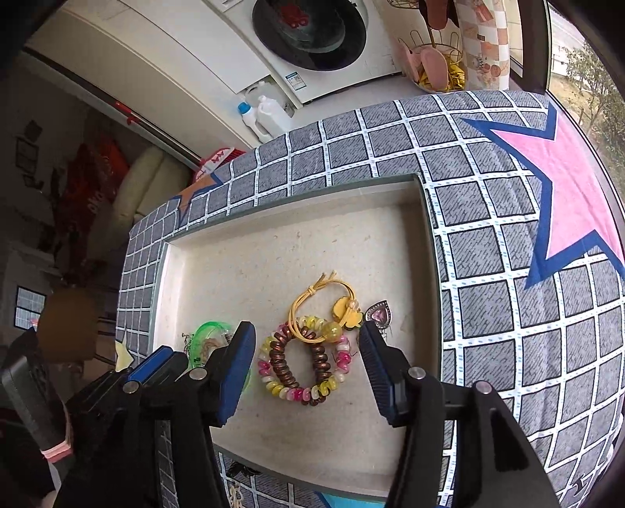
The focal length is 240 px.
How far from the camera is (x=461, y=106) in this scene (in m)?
0.157

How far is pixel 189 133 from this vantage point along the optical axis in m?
0.885

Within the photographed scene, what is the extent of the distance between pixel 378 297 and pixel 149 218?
1.511ft

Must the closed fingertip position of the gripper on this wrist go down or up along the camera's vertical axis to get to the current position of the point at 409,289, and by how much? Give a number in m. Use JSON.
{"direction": "up", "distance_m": 0.021}

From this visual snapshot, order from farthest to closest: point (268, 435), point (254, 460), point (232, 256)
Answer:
1. point (232, 256)
2. point (268, 435)
3. point (254, 460)

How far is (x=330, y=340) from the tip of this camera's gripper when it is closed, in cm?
2.6

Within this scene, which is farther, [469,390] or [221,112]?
[221,112]

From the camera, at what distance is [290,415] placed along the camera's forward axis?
16.4cm

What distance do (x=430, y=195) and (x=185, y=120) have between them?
3.533ft

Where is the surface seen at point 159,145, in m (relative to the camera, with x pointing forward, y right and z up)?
(0.960, -0.762, 0.632)

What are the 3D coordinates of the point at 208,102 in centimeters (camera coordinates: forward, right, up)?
(82.3, -43.7, 73.3)

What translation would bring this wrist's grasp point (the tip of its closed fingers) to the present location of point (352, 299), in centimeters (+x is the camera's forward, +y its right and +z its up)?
(2.9, 3.0, 1.5)

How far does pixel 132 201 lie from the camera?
2.845 feet

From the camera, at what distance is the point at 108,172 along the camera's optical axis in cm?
105.7

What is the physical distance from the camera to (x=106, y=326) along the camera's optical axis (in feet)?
4.575

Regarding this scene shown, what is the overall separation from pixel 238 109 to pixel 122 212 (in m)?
0.768

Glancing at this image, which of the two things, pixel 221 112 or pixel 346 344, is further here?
pixel 221 112

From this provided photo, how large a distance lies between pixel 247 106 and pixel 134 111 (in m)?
0.576

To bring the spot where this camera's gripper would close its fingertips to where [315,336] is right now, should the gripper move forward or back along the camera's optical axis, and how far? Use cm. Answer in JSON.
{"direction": "forward", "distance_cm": 2.7}

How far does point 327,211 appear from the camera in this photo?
19.0cm

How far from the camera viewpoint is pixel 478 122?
0.484 feet

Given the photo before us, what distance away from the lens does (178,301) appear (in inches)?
10.79

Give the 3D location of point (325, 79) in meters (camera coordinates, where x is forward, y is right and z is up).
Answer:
(0.944, 0.101, 0.945)

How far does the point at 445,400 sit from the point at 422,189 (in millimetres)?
117

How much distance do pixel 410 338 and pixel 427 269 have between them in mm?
47

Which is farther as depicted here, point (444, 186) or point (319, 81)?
point (319, 81)

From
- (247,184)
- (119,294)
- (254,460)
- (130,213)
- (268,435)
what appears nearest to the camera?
(254,460)
